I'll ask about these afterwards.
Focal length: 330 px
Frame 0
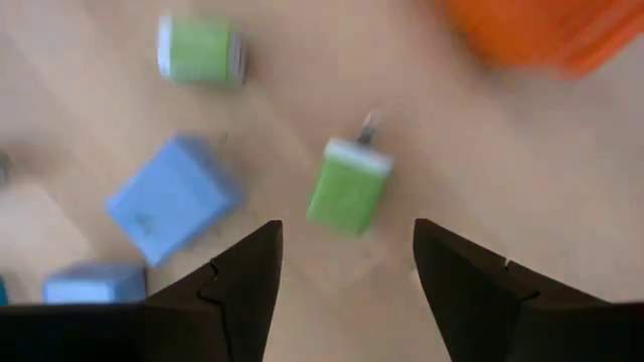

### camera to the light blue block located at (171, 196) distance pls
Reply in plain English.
The z-distance from the camera to the light blue block located at (171, 196) is 15.8 centimeters.

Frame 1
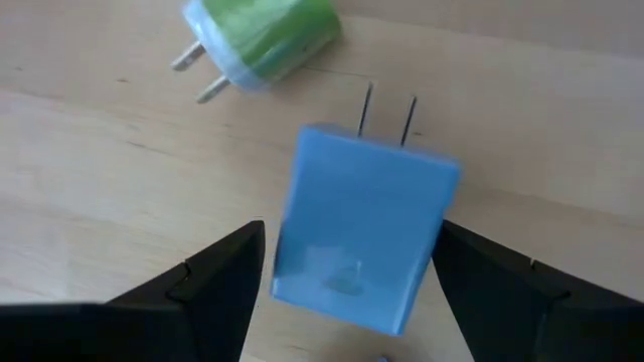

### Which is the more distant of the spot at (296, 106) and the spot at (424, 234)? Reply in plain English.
Of the spot at (296, 106) and the spot at (424, 234), the camera is farther from the spot at (296, 106).

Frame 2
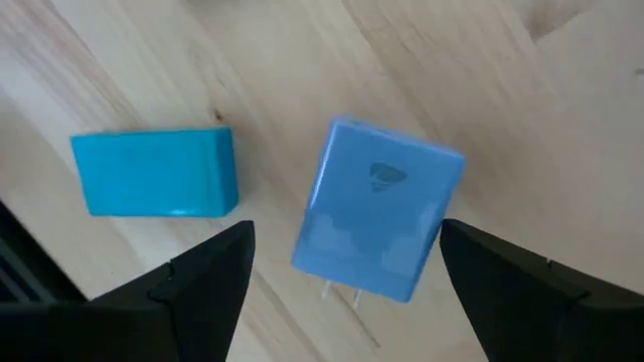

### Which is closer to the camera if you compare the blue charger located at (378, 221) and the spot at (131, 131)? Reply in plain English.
Of the blue charger located at (378, 221) and the spot at (131, 131), the shallower in depth is the blue charger located at (378, 221).

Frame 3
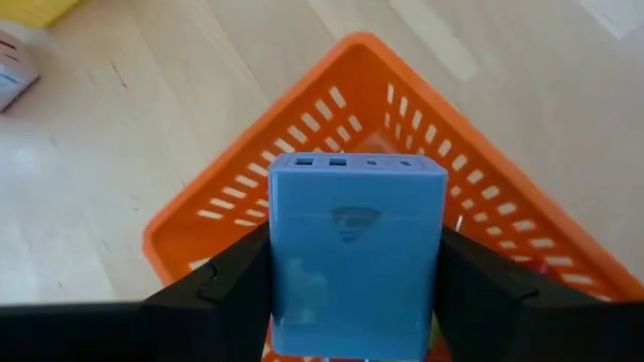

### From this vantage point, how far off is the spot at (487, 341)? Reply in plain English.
In this image, the depth of the spot at (487, 341) is roughly 6.8 centimeters.

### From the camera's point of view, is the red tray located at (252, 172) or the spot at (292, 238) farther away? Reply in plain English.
Measured from the camera, the farther of the spot at (292, 238) and the red tray located at (252, 172) is the red tray located at (252, 172).

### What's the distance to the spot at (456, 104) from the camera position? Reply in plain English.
The z-distance from the camera to the spot at (456, 104) is 15.1 centimeters.

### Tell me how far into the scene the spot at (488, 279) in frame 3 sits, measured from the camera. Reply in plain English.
The depth at the spot at (488, 279) in frame 3 is 6.7 centimeters.

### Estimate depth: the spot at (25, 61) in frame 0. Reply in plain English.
Looking through the camera, the spot at (25, 61) in frame 0 is about 18.5 centimeters away.

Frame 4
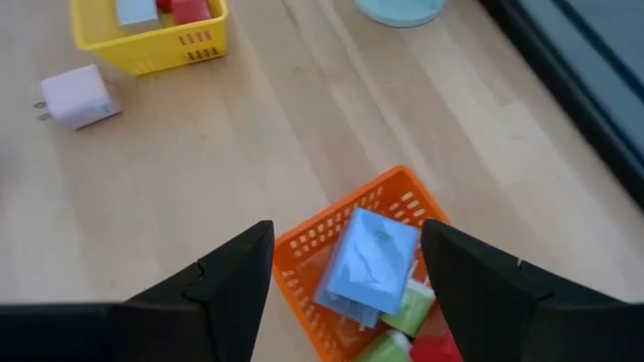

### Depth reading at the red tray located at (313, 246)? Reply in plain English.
The depth at the red tray located at (313, 246) is 24.2 centimeters.

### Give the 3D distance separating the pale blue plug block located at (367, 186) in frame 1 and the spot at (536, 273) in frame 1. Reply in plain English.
Taking depth into account, the pale blue plug block located at (367, 186) in frame 1 and the spot at (536, 273) in frame 1 are 4.1 centimeters apart.

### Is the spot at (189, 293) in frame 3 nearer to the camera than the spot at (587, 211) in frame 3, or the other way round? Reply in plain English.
Between the spot at (587, 211) in frame 3 and the spot at (189, 293) in frame 3, the lens is nearest to the spot at (189, 293) in frame 3.

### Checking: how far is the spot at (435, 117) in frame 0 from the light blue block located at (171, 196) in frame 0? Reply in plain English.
The distance separating the spot at (435, 117) in frame 0 and the light blue block located at (171, 196) in frame 0 is roughly 13.7 centimeters.

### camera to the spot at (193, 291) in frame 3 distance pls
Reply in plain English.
The spot at (193, 291) in frame 3 has a depth from the camera of 6.2 centimeters.

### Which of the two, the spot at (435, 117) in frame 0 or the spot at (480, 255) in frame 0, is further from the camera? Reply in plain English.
Of the spot at (435, 117) in frame 0 and the spot at (480, 255) in frame 0, the more remote from the camera is the spot at (435, 117) in frame 0.

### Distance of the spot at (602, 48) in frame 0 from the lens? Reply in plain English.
The distance from the camera to the spot at (602, 48) in frame 0 is 12.1 centimeters.

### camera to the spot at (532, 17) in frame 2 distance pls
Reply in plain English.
From where the picture was taken, the spot at (532, 17) in frame 2 is about 10.9 centimeters away.

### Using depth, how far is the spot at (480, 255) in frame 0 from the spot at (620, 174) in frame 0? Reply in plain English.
From the spot at (480, 255) in frame 0 to the spot at (620, 174) in frame 0 it is 14.1 centimeters.

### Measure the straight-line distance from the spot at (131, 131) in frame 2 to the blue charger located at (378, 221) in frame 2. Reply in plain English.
The distance separating the spot at (131, 131) in frame 2 and the blue charger located at (378, 221) in frame 2 is roughly 11.5 centimeters.

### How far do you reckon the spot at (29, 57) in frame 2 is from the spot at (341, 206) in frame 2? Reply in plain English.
Measured point to point, the spot at (29, 57) in frame 2 and the spot at (341, 206) in frame 2 are 15.2 centimeters apart.

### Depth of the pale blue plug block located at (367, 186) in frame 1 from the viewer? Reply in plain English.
The range from the camera to the pale blue plug block located at (367, 186) in frame 1 is 8.5 centimeters.

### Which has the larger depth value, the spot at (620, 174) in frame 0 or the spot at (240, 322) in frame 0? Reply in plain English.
Of the spot at (620, 174) in frame 0 and the spot at (240, 322) in frame 0, the one with the larger depth is the spot at (620, 174) in frame 0.

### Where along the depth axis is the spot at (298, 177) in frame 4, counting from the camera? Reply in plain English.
The spot at (298, 177) in frame 4 appears at a camera distance of 27.3 centimeters.

